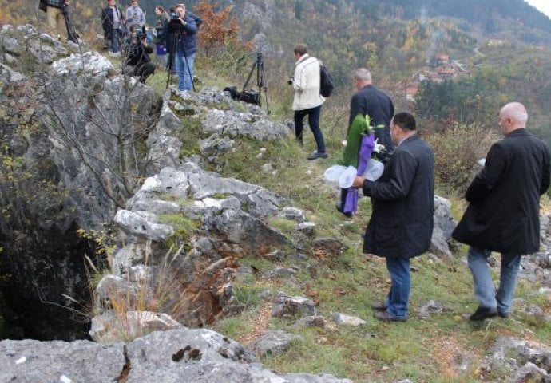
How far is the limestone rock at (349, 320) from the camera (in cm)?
409.8
